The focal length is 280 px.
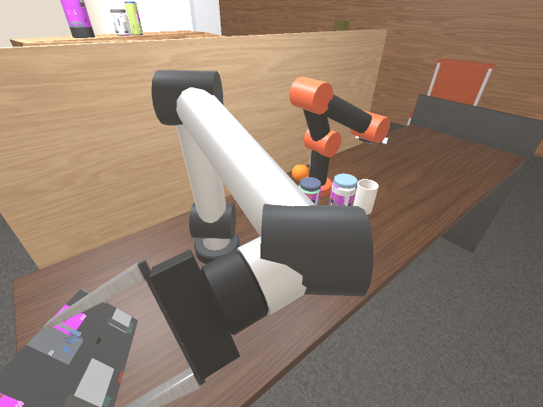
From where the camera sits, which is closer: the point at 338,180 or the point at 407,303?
the point at 338,180

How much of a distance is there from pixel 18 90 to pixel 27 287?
1.769 feet

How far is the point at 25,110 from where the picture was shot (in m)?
0.798

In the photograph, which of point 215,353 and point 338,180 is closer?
point 215,353

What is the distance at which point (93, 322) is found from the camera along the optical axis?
0.277 meters

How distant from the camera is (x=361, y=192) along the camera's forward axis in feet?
2.937

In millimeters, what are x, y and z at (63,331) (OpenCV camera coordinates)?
(-178, 109, 237)

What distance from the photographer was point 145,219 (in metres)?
1.201

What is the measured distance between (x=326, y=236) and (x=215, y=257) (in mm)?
520

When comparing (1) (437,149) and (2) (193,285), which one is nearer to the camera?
(2) (193,285)

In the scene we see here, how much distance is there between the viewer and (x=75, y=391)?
7.56 inches

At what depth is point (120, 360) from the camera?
0.252 m

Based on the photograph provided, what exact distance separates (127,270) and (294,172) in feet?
2.915

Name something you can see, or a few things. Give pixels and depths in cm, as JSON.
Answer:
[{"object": "jar", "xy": [344, 190], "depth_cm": 82.3}, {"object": "mug", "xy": [366, 195], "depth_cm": 89.2}]

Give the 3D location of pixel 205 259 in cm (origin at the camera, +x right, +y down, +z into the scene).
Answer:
(-17.3, 14.6, 72.9)

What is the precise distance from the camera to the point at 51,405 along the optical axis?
0.563ft

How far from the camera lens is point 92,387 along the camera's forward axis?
0.205m

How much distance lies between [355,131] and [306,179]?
0.863 feet
